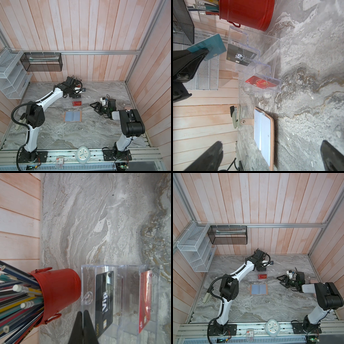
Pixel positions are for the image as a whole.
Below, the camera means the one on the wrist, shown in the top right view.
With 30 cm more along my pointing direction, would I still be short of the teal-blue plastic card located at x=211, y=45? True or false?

false

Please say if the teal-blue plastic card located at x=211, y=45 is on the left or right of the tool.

left

